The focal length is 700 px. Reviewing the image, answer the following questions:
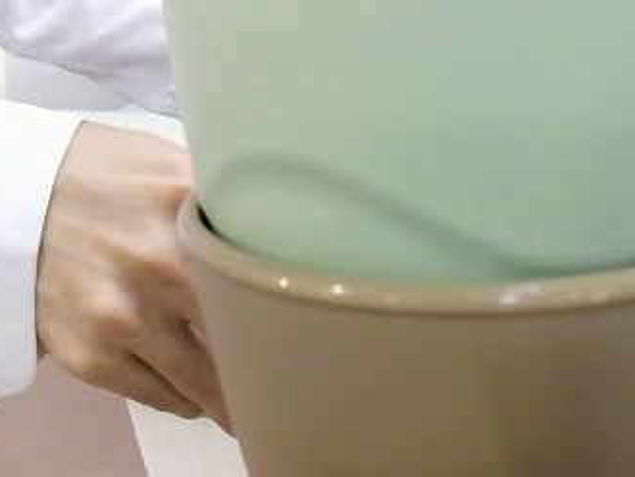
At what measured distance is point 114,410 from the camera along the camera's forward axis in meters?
0.547

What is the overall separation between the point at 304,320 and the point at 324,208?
0.036 feet

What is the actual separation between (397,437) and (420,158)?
2.8 cm

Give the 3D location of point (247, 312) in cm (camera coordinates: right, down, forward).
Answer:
(-0.7, 0.8, 7.3)

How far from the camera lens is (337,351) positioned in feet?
0.220

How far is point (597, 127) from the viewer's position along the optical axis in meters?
0.059

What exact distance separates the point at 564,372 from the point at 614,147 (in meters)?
0.022

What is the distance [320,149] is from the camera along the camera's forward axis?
0.218 ft

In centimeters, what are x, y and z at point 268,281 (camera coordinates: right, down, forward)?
(-0.5, 0.4, 6.9)

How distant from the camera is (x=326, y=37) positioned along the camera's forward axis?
0.062 meters

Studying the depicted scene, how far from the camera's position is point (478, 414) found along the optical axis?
6.5 cm

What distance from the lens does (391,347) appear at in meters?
0.064

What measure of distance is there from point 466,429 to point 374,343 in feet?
0.042

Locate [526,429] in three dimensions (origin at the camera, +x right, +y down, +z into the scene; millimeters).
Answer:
(20, 19, 65)

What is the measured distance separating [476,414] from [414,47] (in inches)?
1.38

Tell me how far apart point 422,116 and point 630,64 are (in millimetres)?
20

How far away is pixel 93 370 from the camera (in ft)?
0.722

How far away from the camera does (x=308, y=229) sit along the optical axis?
70mm
